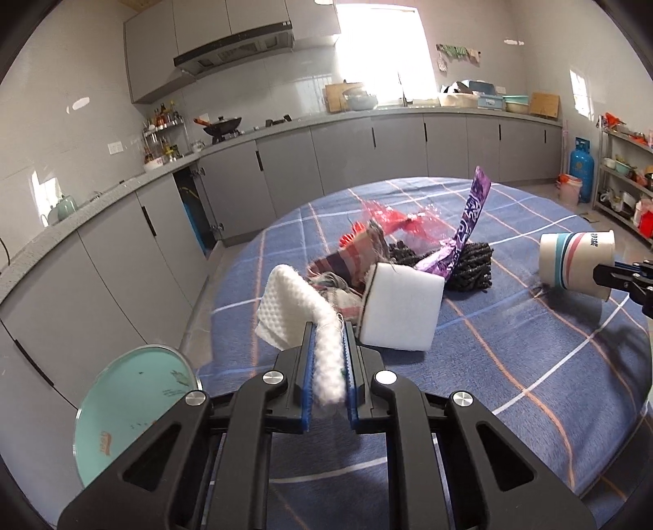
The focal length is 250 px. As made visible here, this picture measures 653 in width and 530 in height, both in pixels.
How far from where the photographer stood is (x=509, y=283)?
212 mm

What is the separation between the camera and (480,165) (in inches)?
71.12

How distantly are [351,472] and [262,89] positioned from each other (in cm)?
241.1

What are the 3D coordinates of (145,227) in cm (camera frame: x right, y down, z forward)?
(-77.1, -17.2, 85.5)

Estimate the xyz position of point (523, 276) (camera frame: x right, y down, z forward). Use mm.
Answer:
(215, 9, 213)

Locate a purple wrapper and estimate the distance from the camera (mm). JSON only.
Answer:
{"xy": [469, 228], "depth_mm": 213}

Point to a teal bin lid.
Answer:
(131, 408)

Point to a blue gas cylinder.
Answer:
(582, 167)

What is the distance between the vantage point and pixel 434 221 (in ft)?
0.939

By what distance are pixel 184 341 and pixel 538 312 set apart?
1.235 meters

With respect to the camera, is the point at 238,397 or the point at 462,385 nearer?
the point at 238,397

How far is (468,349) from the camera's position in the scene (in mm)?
167

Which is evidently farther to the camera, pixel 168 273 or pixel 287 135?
pixel 287 135

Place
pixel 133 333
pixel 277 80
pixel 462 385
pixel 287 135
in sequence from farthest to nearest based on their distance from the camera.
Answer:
1. pixel 277 80
2. pixel 287 135
3. pixel 133 333
4. pixel 462 385

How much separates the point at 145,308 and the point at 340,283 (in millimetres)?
924

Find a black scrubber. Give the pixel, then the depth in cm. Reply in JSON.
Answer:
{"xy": [469, 265], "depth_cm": 20.8}

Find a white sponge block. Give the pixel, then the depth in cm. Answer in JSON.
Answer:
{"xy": [402, 312], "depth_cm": 16.4}

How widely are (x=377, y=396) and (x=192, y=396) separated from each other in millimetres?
59

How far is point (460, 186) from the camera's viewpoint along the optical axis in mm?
449

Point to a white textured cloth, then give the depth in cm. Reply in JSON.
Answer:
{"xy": [298, 310], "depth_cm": 13.9}

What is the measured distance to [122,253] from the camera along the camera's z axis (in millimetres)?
688

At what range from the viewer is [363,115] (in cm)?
151.4

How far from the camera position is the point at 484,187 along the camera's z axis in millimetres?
224
